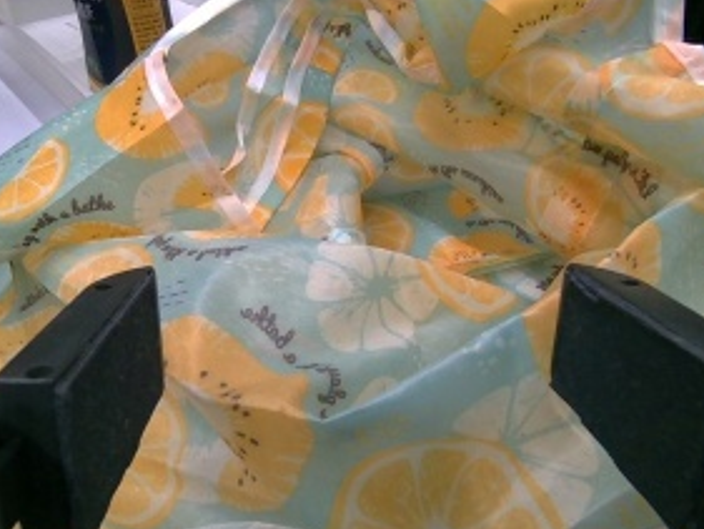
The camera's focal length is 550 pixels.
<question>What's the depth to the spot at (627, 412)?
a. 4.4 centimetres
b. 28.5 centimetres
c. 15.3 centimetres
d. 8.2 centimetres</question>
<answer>d. 8.2 centimetres</answer>
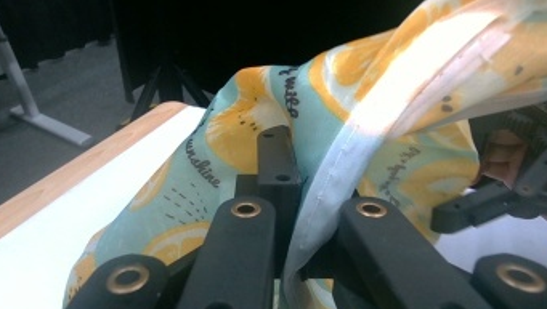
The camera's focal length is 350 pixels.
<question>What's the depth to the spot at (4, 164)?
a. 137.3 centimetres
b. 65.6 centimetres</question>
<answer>a. 137.3 centimetres</answer>
